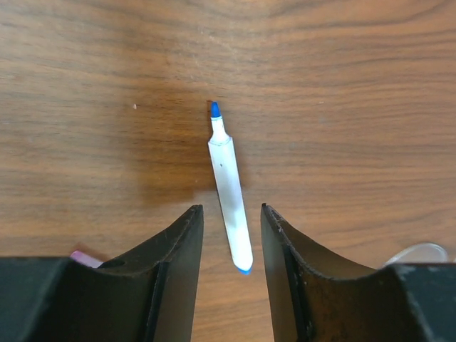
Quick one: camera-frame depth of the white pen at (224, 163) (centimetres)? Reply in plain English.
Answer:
Seen from the camera, the white pen at (224, 163) lies at a depth of 15 centimetres.
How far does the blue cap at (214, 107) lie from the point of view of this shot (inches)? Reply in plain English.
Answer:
The blue cap at (214, 107) has a depth from the camera of 5 inches.
